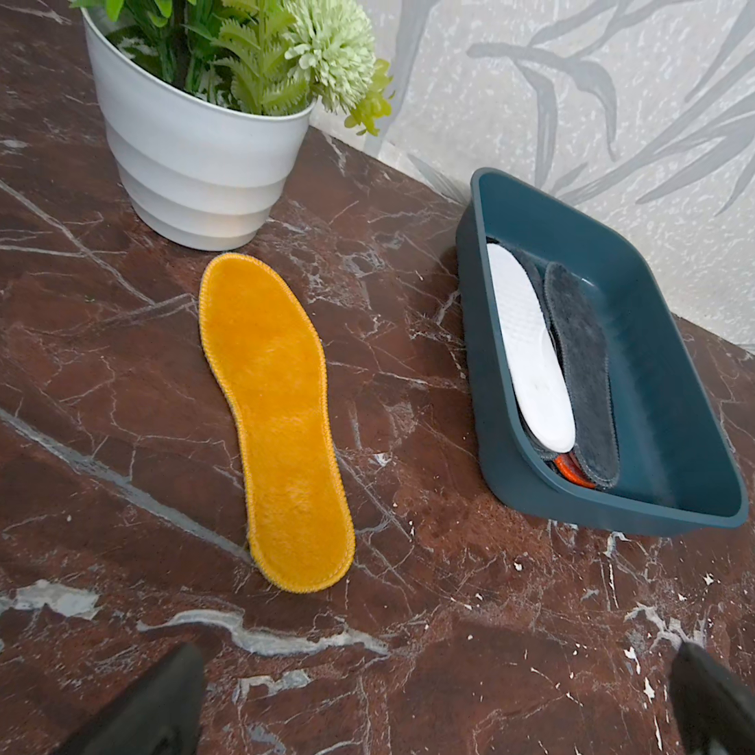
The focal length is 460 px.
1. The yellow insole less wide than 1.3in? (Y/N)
N.
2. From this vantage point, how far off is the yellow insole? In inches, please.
About 11.7in.
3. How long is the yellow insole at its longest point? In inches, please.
About 9.4in.
